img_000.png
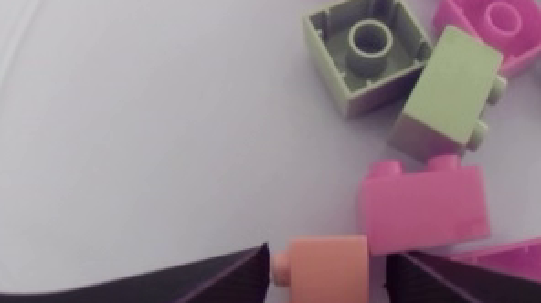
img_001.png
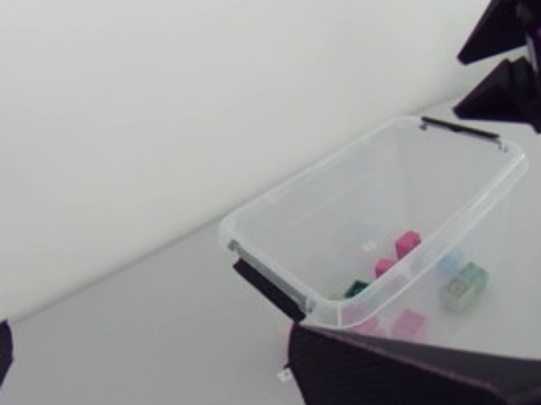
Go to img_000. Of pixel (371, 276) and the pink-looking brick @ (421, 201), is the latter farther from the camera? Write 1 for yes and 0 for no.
0
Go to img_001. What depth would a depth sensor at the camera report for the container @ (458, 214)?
0.338m
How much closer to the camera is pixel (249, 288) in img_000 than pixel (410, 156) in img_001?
0.435m
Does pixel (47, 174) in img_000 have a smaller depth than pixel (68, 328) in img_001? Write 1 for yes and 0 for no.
1
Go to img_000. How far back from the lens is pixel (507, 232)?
0.118m
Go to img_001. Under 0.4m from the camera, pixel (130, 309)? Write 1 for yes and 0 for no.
0
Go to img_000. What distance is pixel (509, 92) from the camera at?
0.129m
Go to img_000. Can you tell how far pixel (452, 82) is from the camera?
0.102m
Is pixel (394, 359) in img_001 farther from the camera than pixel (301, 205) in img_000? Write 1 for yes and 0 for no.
0
